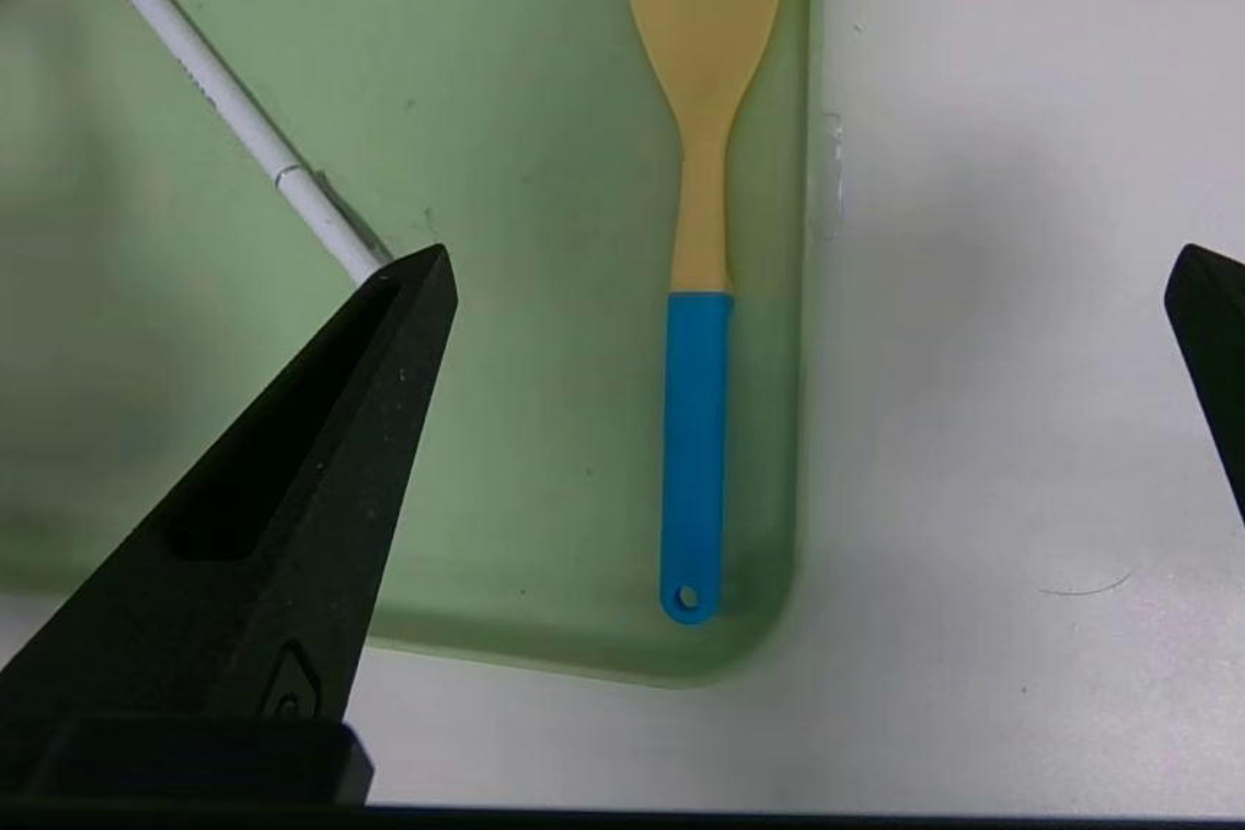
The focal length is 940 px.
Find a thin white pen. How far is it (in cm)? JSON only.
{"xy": [216, 82], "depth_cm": 26.5}
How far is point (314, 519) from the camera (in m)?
0.083
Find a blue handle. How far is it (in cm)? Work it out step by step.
Location: (696, 309)
Edges: (687, 623), (700, 293)
Span in the image = sqrt((700 - 687)**2 + (623 - 293)**2) = 330 px
Real span ~ 7.7 cm
Depth = focal length * real span / span in the image = 940 * 7.7 / 330 = 21.9 cm
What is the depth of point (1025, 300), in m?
0.221
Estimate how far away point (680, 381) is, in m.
0.222
